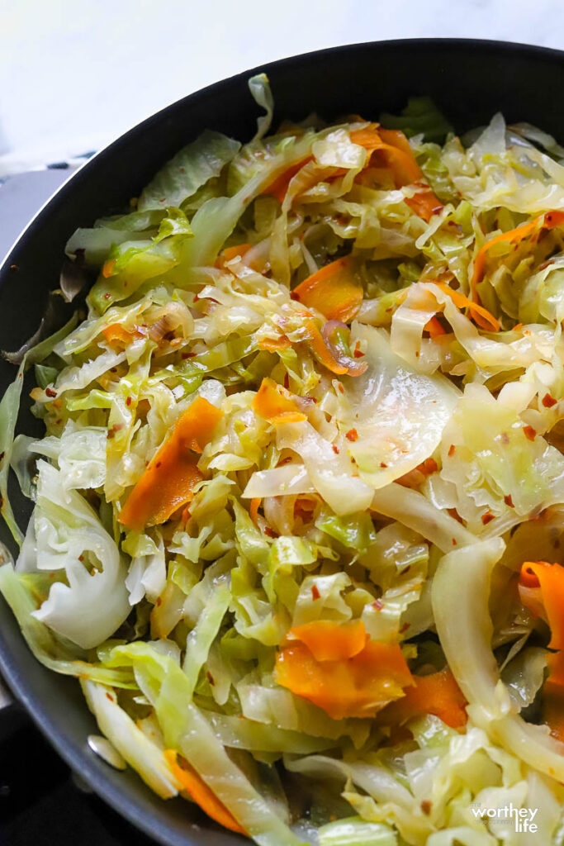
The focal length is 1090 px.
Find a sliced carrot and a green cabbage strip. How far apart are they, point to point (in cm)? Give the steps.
Sliced carrot: pixel (345, 677), depth: about 36.8 cm
Green cabbage strip: pixel (130, 739), depth: about 36.6 cm
Gap in the image plane: about 7.6 cm
Depth gap = 36.8 - 36.6 = 0.2 cm
Distance = sqrt(gap in the image plane^2 + depth gap^2) = sqrt(7.6^2 + 0.2^2) = 7.6 cm
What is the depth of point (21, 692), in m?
0.364
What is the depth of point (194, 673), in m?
0.380
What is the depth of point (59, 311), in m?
0.459
